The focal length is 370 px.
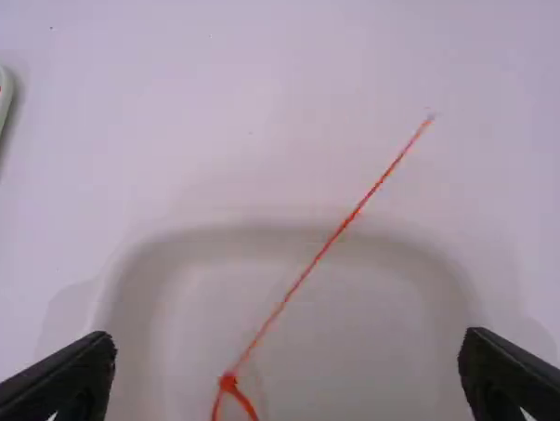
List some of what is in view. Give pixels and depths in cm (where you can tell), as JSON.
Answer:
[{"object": "white bowl", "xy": [175, 245], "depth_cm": 20.2}, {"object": "fastened red cable tie", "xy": [347, 221]}]

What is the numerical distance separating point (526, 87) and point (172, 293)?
0.265m

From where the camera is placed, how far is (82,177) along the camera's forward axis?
254 mm

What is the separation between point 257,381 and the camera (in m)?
0.194

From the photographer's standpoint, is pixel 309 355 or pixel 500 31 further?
pixel 500 31

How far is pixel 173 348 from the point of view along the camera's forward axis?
8.08 inches

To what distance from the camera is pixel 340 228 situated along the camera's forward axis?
0.628 ft

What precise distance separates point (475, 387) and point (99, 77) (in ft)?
1.011

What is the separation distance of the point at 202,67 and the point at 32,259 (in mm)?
178

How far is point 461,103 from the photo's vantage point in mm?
242

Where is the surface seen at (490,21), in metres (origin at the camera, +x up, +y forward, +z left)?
(0.138, 0.263, -0.154)

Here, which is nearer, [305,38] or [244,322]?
[244,322]

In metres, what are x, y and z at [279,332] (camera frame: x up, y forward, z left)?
(-0.068, 0.201, 0.000)

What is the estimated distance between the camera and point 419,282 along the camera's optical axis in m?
0.192

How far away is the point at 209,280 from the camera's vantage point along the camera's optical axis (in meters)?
0.216

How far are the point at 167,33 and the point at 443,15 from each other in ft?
0.698

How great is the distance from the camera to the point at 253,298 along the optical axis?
0.209 metres

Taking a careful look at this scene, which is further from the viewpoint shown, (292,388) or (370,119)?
(370,119)
